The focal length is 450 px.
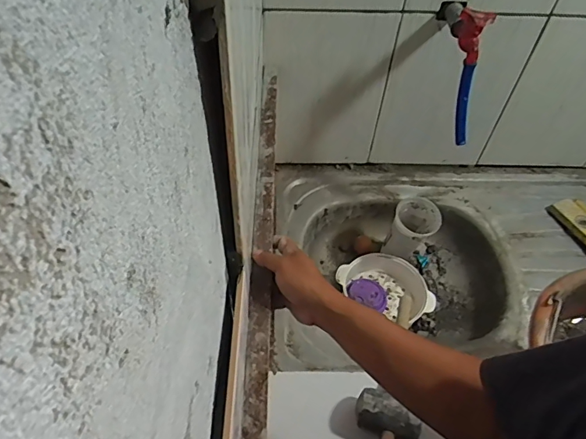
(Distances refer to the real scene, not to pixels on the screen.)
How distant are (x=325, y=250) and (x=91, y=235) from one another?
0.919 meters

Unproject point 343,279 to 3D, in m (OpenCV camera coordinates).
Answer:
(0.103, 0.123, 0.923)

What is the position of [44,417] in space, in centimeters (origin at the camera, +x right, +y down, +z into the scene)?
(-5.1, 4.1, 9.2)

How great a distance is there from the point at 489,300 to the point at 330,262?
33.5 cm

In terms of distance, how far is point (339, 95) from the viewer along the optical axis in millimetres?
896

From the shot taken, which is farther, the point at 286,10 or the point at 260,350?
the point at 286,10

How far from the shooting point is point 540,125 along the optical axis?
1.084 metres

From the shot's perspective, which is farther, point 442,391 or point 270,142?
point 270,142

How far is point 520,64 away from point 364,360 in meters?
0.747

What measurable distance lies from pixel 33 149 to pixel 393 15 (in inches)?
30.83

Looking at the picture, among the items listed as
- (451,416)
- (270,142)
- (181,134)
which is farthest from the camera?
(270,142)

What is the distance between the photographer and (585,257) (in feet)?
3.048

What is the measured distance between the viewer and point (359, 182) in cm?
101.7

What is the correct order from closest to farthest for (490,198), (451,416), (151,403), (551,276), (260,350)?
1. (151,403)
2. (451,416)
3. (260,350)
4. (551,276)
5. (490,198)

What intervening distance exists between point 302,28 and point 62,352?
2.512 feet

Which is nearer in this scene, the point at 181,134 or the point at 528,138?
the point at 181,134

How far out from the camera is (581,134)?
1.093m

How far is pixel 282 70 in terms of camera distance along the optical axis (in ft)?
2.765

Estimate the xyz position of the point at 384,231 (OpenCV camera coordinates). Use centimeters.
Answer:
(21.6, 2.7, 105.7)

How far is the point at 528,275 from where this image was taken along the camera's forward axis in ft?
2.936

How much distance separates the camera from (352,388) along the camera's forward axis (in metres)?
0.709

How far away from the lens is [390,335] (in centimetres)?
47.9

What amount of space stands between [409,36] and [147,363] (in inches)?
30.52
